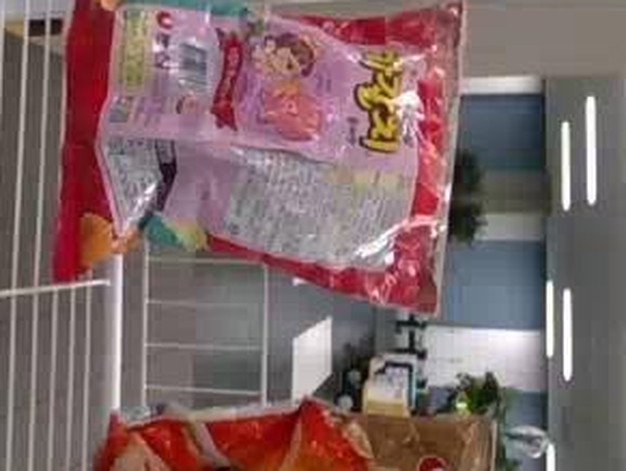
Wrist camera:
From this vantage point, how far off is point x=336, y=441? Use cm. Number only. 40
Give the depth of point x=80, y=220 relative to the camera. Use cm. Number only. 44
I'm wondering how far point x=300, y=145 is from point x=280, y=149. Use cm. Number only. 1
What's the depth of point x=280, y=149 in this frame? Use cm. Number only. 44
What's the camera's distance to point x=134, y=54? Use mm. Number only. 433
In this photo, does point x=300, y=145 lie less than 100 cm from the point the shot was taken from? Yep.
